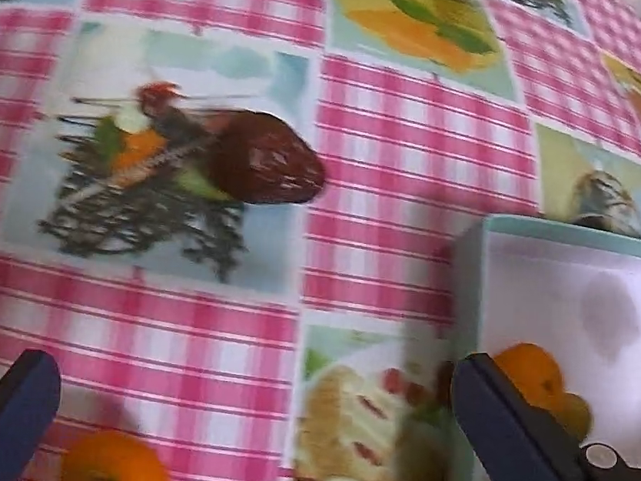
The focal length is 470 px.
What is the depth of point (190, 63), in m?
0.20
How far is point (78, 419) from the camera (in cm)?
14.3
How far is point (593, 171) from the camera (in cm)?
22.1
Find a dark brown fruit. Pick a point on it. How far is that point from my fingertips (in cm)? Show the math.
Where the fingertips would meet: at (250, 337), depth ≈ 13.1 cm
Dark brown fruit: at (258, 161), depth ≈ 16.5 cm
Forward = object depth - fingertip depth = 16.5 - 13.1 = 3.4 cm
Right of the fingertips ≈ 0.3 cm
Down from the fingertips ≈ -5.3 cm
Distance = √(forward² + right² + down²) = √(3.4² + 0.3² + (-5.3)²) = 6.3 cm
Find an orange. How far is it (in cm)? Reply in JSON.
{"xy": [113, 480], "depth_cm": 11.3}
